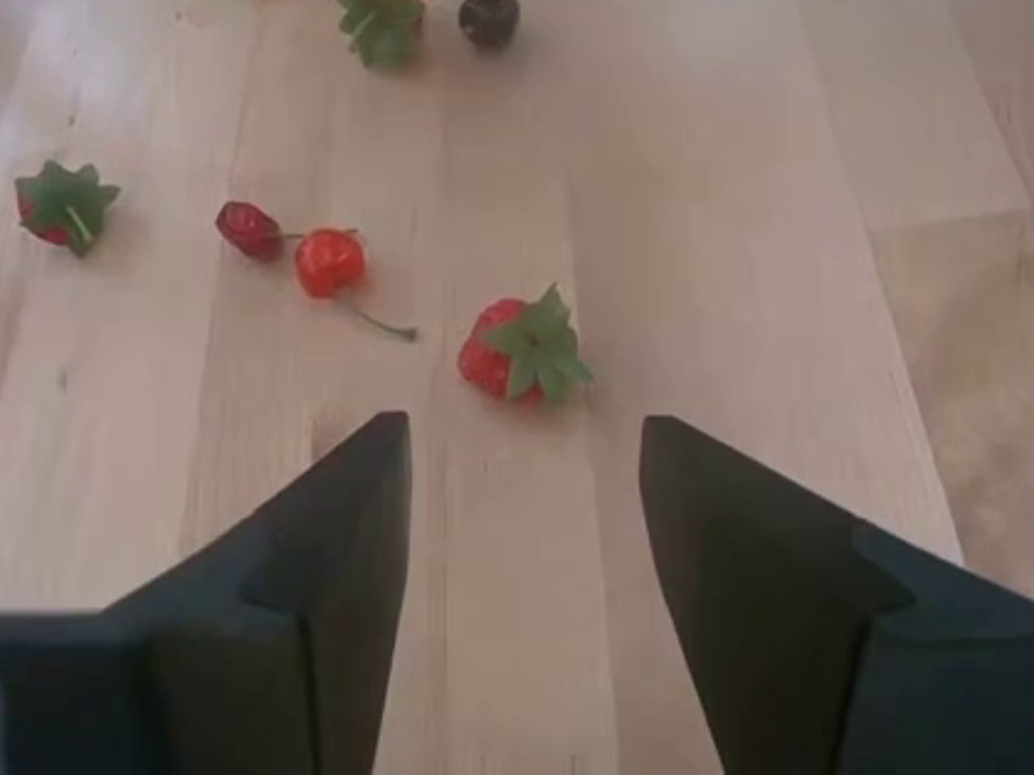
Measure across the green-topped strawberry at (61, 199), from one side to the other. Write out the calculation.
Real size ≈ 3.1 cm
Edges: (44, 237), (75, 170)
Apparent size = √((75 - 44)² + (237 - 170)²) = 74 px
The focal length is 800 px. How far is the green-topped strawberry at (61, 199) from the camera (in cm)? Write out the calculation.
Distance = focal length × real size / apparent size = 800 × 3.1 / 74 = 33.5 cm
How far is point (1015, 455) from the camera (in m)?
0.21
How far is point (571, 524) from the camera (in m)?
0.24
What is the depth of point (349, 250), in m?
0.28
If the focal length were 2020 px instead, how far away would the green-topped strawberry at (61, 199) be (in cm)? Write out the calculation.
Distance = focal length × real size / apparent size = 2020 × 3.1 / 74 = 84.6 cm
